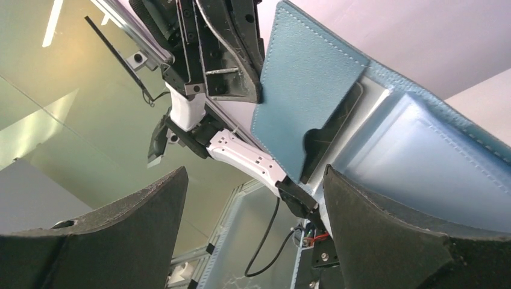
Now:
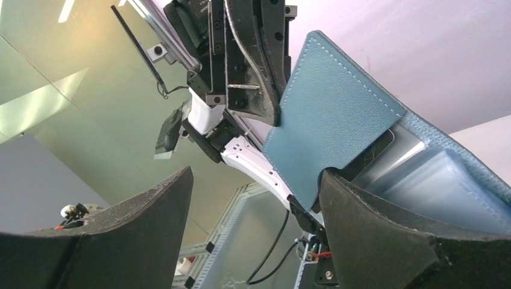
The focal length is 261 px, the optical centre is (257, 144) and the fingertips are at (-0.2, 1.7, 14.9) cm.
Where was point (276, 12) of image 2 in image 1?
out of view
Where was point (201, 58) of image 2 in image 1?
[173, 50]
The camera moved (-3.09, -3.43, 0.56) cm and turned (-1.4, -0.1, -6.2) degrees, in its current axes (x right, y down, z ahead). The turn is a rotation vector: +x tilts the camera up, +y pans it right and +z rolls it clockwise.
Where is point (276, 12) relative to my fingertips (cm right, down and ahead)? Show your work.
Same point in image 1: out of view, so can't triangulate
Depth by eye ~ 20.6 cm
Right of the camera ~ 1.5 cm
Down from the camera ~ -10.6 cm
Offset = (right, down, depth) - fingertips = (1.5, -10.6, 20.6) - (-0.2, 1.7, 14.9) = (1.7, -12.3, 5.7) cm
Would closing now pinch that exact spot? no
